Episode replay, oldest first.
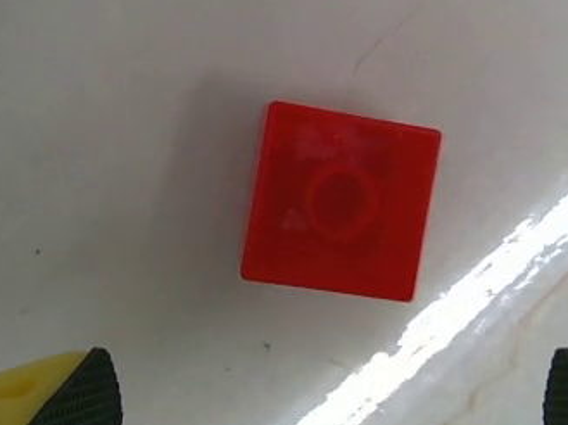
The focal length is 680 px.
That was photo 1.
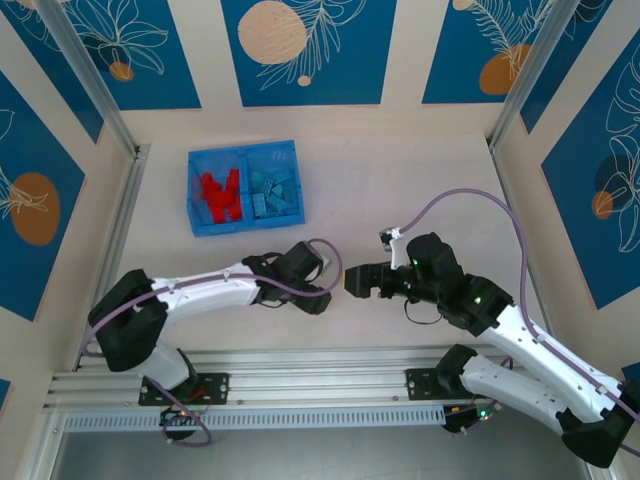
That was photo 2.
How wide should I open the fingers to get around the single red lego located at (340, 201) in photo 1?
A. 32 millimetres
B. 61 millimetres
A
